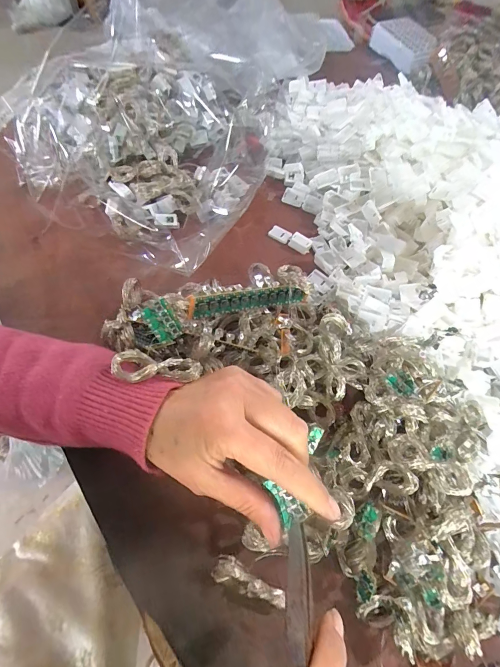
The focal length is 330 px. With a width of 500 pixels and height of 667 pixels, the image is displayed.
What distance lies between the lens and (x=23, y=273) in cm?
36.9

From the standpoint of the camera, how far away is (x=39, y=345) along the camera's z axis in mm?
262

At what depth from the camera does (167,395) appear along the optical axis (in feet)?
0.720

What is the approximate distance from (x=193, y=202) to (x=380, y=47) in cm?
62.0

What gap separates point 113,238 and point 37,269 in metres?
0.090

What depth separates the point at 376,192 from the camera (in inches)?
15.59

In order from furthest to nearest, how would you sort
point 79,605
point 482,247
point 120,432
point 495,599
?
point 79,605
point 482,247
point 495,599
point 120,432

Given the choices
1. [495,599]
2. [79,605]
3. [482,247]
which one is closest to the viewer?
[495,599]

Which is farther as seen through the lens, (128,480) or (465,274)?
(465,274)

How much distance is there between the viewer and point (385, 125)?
1.333ft

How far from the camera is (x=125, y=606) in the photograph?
0.376 metres

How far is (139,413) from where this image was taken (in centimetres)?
21.5

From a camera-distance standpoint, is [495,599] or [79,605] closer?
[495,599]

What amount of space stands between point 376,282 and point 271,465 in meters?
0.248

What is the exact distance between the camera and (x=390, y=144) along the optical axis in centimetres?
40.5

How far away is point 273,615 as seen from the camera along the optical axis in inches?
9.18

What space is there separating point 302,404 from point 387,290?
0.520 ft

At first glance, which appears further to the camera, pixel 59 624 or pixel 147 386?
pixel 59 624

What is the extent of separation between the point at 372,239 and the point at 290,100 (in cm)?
28.6

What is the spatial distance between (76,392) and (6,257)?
0.829 ft

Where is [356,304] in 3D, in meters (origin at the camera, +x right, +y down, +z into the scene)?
(0.112, -0.031, 0.346)

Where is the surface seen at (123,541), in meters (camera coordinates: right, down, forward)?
(-0.097, 0.160, 0.254)

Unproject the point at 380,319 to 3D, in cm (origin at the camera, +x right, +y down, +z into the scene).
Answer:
(13.2, -1.4, 33.3)
